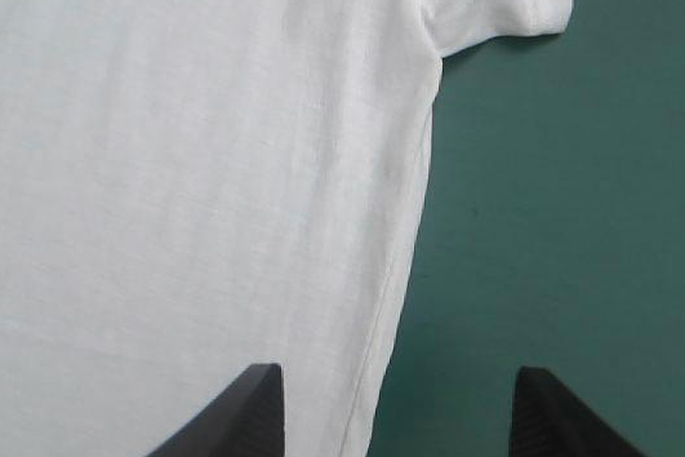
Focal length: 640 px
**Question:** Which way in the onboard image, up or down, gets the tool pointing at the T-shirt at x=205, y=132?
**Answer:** Up

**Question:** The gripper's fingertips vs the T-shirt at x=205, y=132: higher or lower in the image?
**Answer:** Lower

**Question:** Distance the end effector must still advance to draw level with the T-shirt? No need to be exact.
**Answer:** About 17 cm

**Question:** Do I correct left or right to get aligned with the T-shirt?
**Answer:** Left

